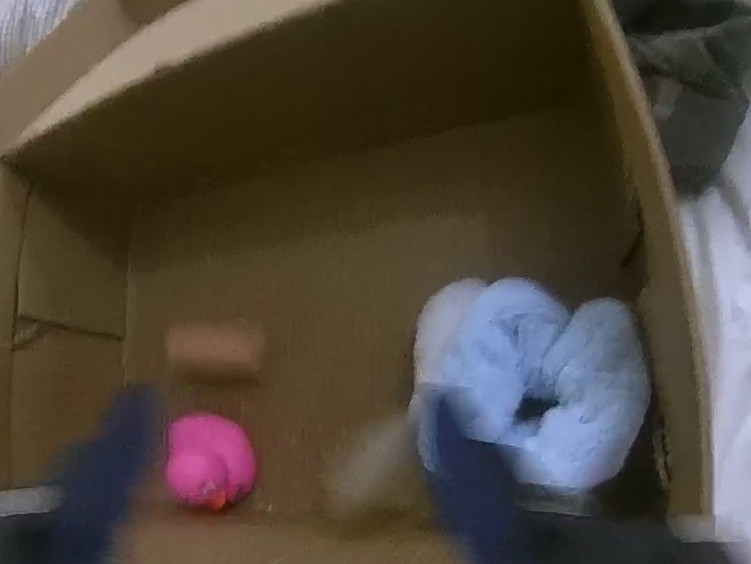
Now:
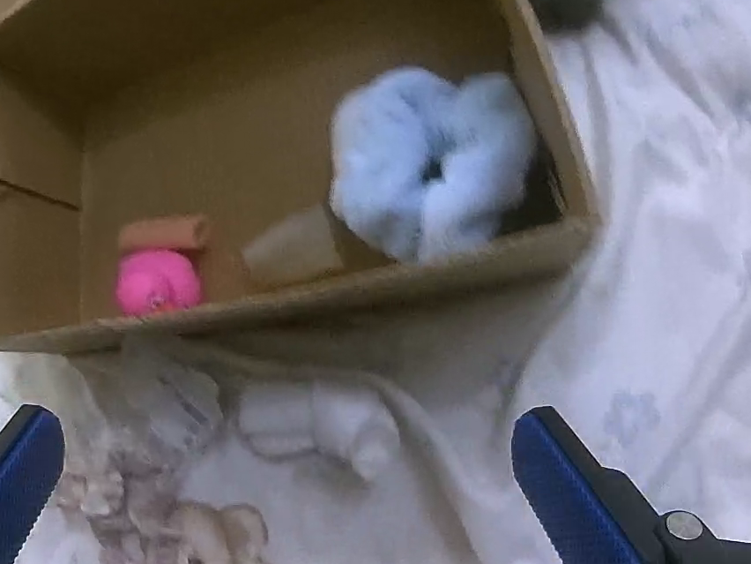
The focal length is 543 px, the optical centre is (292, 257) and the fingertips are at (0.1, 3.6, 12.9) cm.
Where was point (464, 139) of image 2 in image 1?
[568, 395]
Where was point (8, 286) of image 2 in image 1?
[44, 432]
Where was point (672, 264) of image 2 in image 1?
out of view
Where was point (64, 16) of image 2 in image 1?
[107, 136]
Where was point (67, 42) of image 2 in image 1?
[110, 161]
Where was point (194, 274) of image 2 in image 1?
[250, 450]
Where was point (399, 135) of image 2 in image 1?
[494, 376]
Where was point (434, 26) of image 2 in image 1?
[544, 195]
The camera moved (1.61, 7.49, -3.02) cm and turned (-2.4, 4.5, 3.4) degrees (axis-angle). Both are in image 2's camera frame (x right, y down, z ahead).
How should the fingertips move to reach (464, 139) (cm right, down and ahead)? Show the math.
Same point in image 1: (568, 395)
Lens distortion: too large to triangulate
Depth by eye ≈ 19.0 cm
Right of the camera ≈ 6.3 cm
Down from the camera ≈ -4.4 cm
From the fingertips = (right, down, depth) - fingertips = (6.3, -4.4, 19.0) - (0.1, 3.6, 12.9) = (6.2, -8.0, 6.1) cm
Between the fingers? no
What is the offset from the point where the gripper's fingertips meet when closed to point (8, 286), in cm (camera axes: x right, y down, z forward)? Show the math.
Same point in image 1: (44, 432)
Lens distortion: too large to triangulate
Depth by eye ≈ 27.7 cm
Right of the camera ≈ -16.1 cm
Down from the camera ≈ 1.6 cm
From the fingertips = (right, down, depth) - fingertips = (-16.1, 1.6, 27.7) - (0.1, 3.6, 12.9) = (-16.2, -2.0, 14.8) cm
Between the fingers? no
